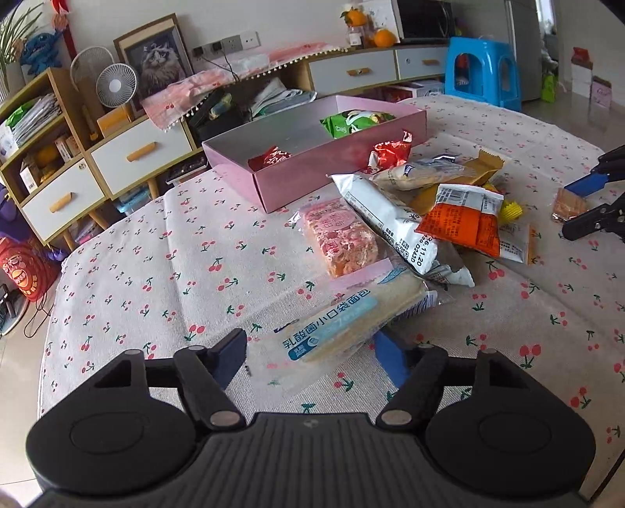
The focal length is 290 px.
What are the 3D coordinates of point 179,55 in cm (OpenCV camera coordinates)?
(-56.0, -90.0, 90.9)

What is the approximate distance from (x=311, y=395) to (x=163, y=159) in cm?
107.2

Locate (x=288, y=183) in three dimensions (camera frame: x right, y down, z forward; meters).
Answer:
(-0.020, -0.079, 0.271)

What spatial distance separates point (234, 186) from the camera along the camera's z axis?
0.336 meters

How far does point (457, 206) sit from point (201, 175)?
365mm

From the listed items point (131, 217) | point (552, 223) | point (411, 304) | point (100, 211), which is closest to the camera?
point (411, 304)

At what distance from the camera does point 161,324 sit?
20.6 cm

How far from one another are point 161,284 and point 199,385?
0.649ft

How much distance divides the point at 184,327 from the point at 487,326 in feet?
0.668

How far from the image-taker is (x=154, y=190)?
101.1cm

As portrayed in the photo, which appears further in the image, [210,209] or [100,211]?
[100,211]

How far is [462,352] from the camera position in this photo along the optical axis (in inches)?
5.43

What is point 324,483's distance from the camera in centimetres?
4.1

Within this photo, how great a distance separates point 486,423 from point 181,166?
46.87 inches

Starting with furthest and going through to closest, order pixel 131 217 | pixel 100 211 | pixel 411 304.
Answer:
1. pixel 100 211
2. pixel 131 217
3. pixel 411 304

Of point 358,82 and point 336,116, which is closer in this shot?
point 336,116

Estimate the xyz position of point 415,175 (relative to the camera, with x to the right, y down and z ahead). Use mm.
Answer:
(77, -66, 196)

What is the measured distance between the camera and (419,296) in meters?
0.146

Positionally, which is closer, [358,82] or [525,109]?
[358,82]

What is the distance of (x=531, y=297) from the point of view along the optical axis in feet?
0.476

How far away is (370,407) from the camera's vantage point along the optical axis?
132 millimetres

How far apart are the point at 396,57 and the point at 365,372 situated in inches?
58.16

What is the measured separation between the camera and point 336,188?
287 mm
